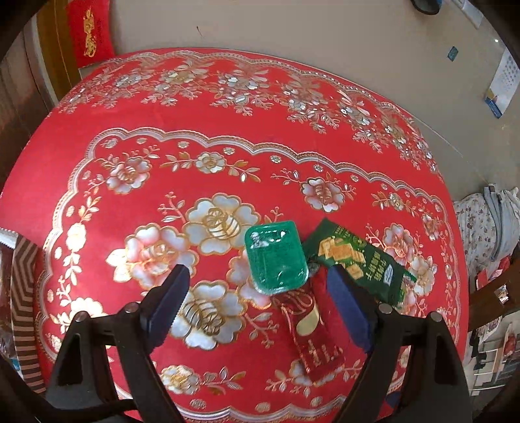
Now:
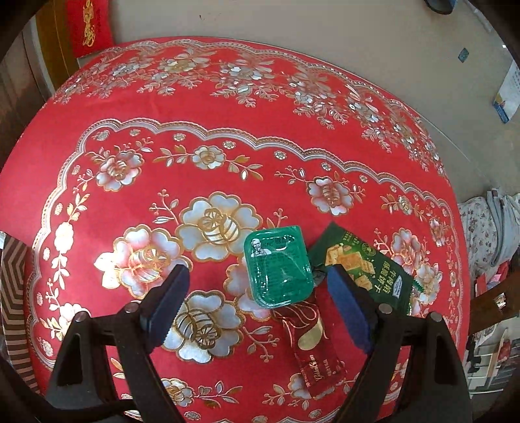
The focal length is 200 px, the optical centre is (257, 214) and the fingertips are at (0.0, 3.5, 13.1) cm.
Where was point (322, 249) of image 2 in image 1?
[315, 241]
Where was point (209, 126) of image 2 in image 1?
[210, 134]
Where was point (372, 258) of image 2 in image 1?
[362, 249]
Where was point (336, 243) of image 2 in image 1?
[328, 236]
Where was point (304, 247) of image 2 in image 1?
[298, 240]
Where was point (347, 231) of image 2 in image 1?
[339, 225]
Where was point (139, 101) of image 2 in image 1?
[144, 111]
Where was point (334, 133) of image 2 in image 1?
[326, 137]
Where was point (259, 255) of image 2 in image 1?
[258, 247]
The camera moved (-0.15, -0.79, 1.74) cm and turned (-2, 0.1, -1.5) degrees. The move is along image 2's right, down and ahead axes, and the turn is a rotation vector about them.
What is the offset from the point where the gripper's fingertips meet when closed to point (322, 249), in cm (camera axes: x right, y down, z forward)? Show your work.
In image 1: (315, 241)
Lens distortion: small
Without the rotation = (315, 241) rotated by (2, -0.1, 1.5) degrees = (314, 235)
Parallax in y = 235 − 249 = -14 px
Pixels from centre = 235 − 214 = 21 px
Depth = (focal length × move down − pixels from centre × move ahead) / parallax = (200 × (-0.79) − 21 × 1.74) / (-14) = (-158 − 36.54) / (-14) = -194.54 / (-14) = 13.9 cm
Right of the camera ≈ 4.7 cm
Down from the camera ≈ 2.5 cm
Offset = (right, down, depth) − fingertips = (4.7, 2.5, 13.9) − (0.0, 3.5, 13.1) = (4.7, -1.0, 0.8) cm
Between the fingers? maybe
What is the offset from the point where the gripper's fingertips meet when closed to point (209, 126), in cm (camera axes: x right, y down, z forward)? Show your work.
In image 1: (210, 134)
Lens distortion: small
Without the rotation = (210, 134) rotated by (2, -0.1, 1.5) degrees = (211, 125)
Parallax in x = 211 − 209 = 2 px, too small to triangulate
Depth by eye ≈ 18.5 cm
Right of the camera ≈ -4.9 cm
Down from the camera ≈ -9.0 cm
Offset = (right, down, depth) − fingertips = (-4.9, -9.0, 18.5) − (0.0, 3.5, 13.1) = (-4.9, -12.5, 5.4) cm
Between the fingers? no
